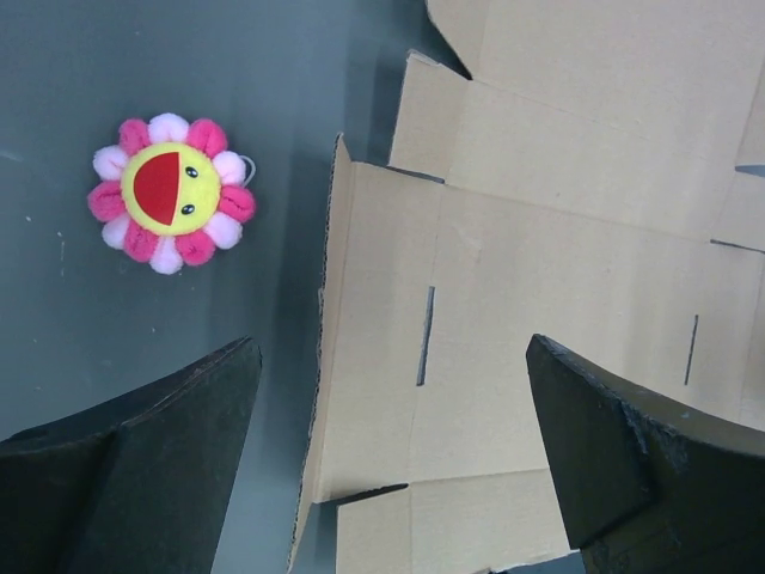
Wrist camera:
Along the tool's pointing axis, how far past the tip is the pink flower plush? Round it.
7 cm
What lateral offset do the fingertips have to make up to be aligned with the cardboard at (586, 152)? Round it.
right: 13 cm
Is the slit at (432, 289) leftward or rightward of the gripper?
right
Tell me the sideways distance I'd have to cover to line up with the pink flower plush. Round it.
left: 9 cm
How far does the TCP still need to travel forward to reach the level of the cardboard at (586, 152)? Round it.
19 cm
